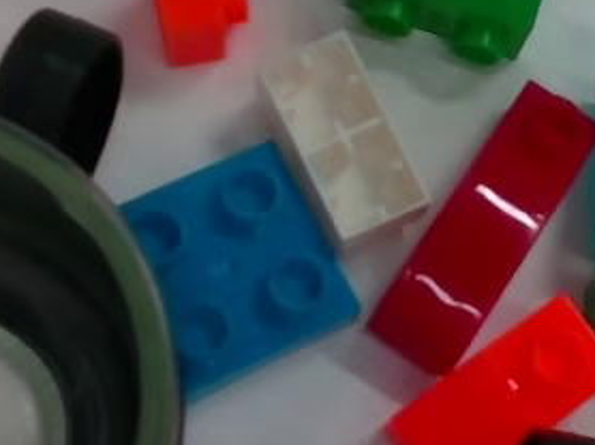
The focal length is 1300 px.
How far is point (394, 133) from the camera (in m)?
0.20
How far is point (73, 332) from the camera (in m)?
0.19
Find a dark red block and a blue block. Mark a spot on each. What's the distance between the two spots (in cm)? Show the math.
Dark red block: at (501, 204), depth ≈ 20.7 cm
Blue block: at (230, 236), depth ≈ 19.7 cm
Gap in the image plane ≈ 4.2 cm
Depth gap = 20.7 - 19.7 = 1.0 cm
Straight-line distance = √(gap in the image plane² + depth gap²) = √(4.2² + 1.0²) = 4.3 cm
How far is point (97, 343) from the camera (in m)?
0.18
